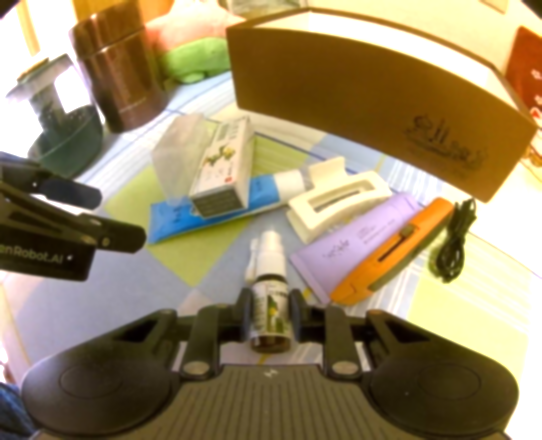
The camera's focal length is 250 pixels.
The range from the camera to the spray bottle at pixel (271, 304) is 0.127 metres.
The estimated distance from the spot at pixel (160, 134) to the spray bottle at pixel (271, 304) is 0.277 metres.
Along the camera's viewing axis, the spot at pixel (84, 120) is 0.224 metres out.
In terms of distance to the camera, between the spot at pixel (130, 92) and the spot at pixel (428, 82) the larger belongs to the spot at pixel (130, 92).
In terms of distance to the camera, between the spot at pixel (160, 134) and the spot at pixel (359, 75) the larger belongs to the spot at pixel (160, 134).
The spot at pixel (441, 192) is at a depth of 0.218 metres.
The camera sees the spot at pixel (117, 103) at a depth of 0.265 metres.
